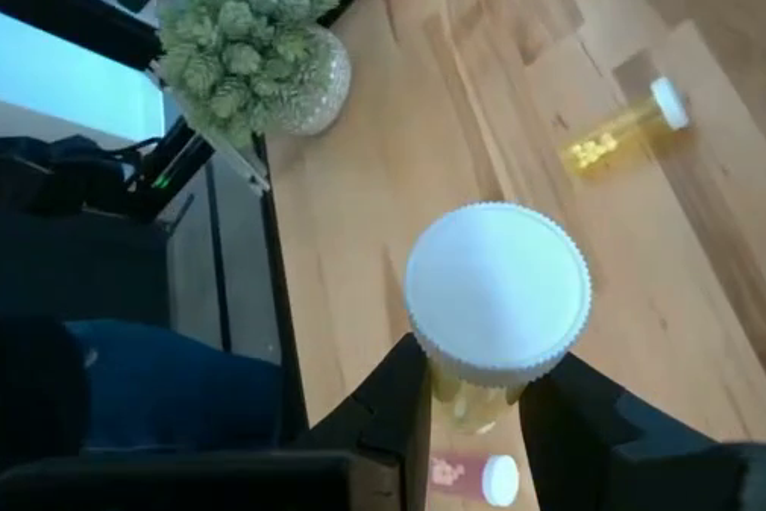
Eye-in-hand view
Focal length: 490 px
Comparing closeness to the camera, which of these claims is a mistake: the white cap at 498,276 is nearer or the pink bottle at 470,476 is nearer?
the pink bottle is nearer
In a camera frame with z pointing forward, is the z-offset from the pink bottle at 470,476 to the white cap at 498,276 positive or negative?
negative
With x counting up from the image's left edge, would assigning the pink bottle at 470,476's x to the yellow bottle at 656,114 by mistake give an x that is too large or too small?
too small
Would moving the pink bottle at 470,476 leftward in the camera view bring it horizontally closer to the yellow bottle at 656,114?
no
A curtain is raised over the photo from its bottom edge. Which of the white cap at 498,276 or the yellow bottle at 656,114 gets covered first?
the white cap
